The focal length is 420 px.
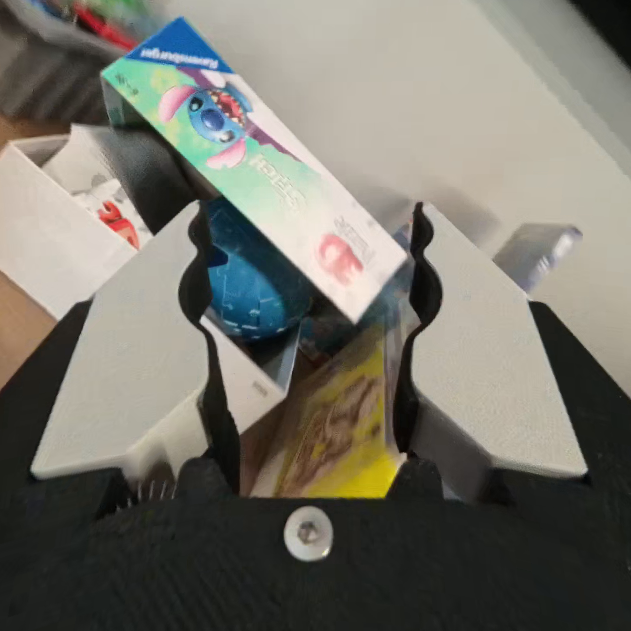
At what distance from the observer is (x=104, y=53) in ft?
1.056

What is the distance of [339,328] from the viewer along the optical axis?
0.459 metres

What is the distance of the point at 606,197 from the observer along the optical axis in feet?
2.022

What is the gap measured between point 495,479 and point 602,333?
75.6 centimetres

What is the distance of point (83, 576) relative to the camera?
2.07 inches

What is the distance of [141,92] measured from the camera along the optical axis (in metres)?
0.234

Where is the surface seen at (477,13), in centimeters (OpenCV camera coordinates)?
(24.1, -44.7, 55.6)

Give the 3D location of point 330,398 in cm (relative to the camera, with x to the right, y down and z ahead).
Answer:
(1.1, 5.6, 32.4)

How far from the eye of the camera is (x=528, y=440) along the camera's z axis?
0.069 m

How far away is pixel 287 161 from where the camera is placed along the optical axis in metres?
0.272

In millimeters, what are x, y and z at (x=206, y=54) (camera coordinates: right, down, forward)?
(-71, -170, 247)

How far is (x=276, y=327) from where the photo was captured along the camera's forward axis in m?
0.340

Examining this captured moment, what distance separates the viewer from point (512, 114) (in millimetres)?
597

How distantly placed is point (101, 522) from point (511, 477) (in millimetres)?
55
